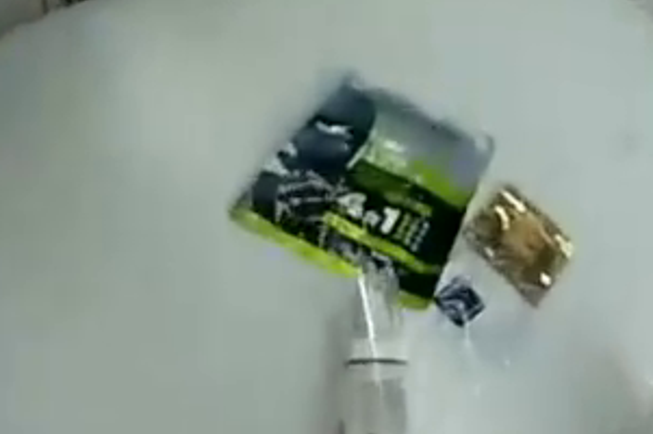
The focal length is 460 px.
1. Turned a quarter turn clockwise, would the small dark sachet @ <461, 300> sit above the green pack in the picture?
no
2. In a smallest-to-largest lineup, would putting the green pack before the gold packet @ <519, 241> be a mistake?
yes
3. Cutting the photo along a vertical line between the green pack and the small dark sachet @ <461, 300>, which half, right or left, would the green pack end up in?
left
4. Is the horizontal gap from the gold packet @ <519, 241> to the right edge bigger than half the image width?
no
5. Scanned at equal distance, which of the green pack or the gold packet @ <519, 241> would fill fewer pixels of a time-of-flight sensor's image?
the gold packet
